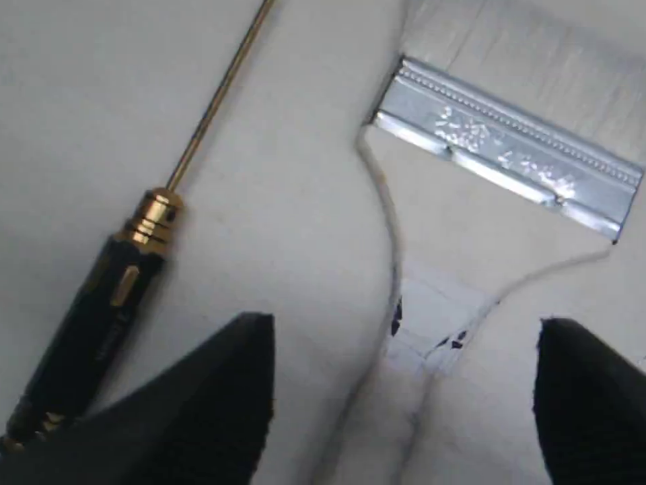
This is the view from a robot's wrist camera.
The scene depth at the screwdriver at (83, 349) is 0.174 m.
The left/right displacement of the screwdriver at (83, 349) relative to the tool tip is 0.092 m left.
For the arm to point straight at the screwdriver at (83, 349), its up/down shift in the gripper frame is 0.027 m down.
